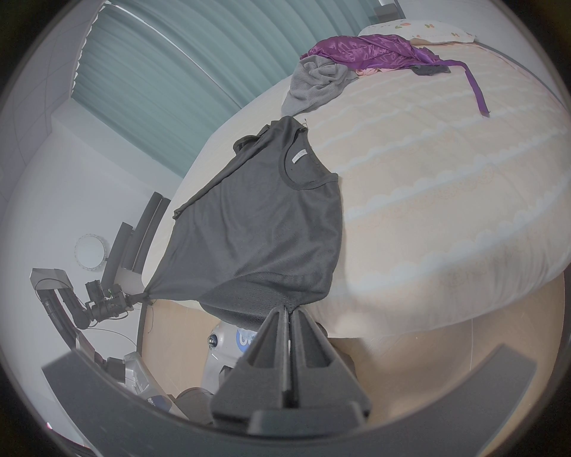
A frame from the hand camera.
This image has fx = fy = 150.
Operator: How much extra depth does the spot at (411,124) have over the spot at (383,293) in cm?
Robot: about 4.4 centimeters
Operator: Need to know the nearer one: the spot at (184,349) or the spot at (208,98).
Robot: the spot at (184,349)
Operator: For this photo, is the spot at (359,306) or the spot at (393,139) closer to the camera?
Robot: the spot at (359,306)
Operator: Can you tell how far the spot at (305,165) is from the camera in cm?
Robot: about 24.3 centimeters
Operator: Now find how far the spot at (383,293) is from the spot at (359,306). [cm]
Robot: about 2.4 centimeters
